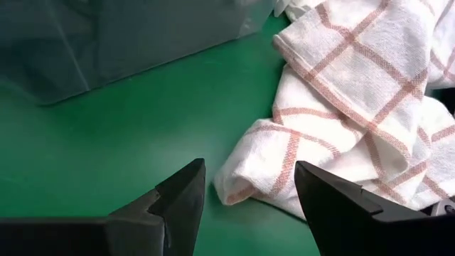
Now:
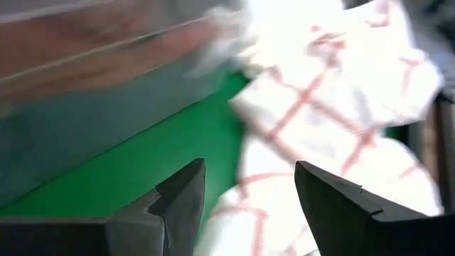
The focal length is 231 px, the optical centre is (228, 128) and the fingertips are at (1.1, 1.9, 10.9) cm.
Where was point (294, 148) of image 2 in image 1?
[331, 91]
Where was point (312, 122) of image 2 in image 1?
[353, 66]
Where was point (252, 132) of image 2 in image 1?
[290, 71]
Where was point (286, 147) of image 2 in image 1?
[323, 89]
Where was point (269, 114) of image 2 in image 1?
[309, 54]
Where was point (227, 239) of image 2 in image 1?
[262, 149]
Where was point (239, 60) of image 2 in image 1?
out of view
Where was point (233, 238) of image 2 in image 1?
[267, 150]
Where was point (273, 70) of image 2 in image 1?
[321, 8]
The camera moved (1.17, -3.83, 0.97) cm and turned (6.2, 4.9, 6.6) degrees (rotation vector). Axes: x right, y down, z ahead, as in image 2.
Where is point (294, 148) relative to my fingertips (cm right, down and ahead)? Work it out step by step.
Same point in image 1: (331, 91)
Lens distortion: small
Corrected for the turn = (331, 91) rotated by (-6.2, -4.9, -6.6) degrees = (304, 107)
Shift in y = 107 - 148 = -41 px
Pixels from centre = 107 - 128 = -21 px
Depth = (focal length * move down - pixels from centre * move ahead) / shift = (231 * (-3.83) - (-21) * 0.97) / (-41) = (-884.73 - (-20.37)) / (-41) = -864.36 / (-41) = 21.1 cm
Right of the camera = (x - centre x) * depth / focal length = (294 - 228) * 21.1 / 231 = 6.0 cm
Down from the camera = (y - centre y) * depth / focal length = (148 - 128) * 21.1 / 231 = 1.8 cm
From the fingertips = (right, down, depth) - fingertips = (6.0, 1.8, 21.1) - (1.1, 1.9, 10.9) = (4.9, -0.1, 10.2) cm
Would the fingertips close on that exact spot? no
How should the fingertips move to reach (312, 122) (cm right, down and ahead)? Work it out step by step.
Same point in image 1: (353, 66)
Lens distortion: small
Corrected for the turn = (353, 66) rotated by (-6.2, -4.9, -6.6) degrees = (320, 82)
Shift in y = 82 - 122 = -40 px
Pixels from centre = 82 - 128 = -46 px
Depth = (focal length * move down - pixels from centre * move ahead) / shift = (231 * (-3.83) - (-46) * 0.97) / (-40) = (-884.73 - (-44.62)) / (-40) = -840.11 / (-40) = 21.0 cm
Right of the camera = (x - centre x) * depth / focal length = (312 - 228) * 21.0 / 231 = 7.6 cm
Down from the camera = (y - centre y) * depth / focal length = (122 - 128) * 21.0 / 231 = -0.5 cm
From the fingertips = (right, down, depth) - fingertips = (7.6, -0.5, 21.0) - (1.1, 1.9, 10.9) = (6.5, -2.4, 10.1) cm
Would the fingertips close on that exact spot? no
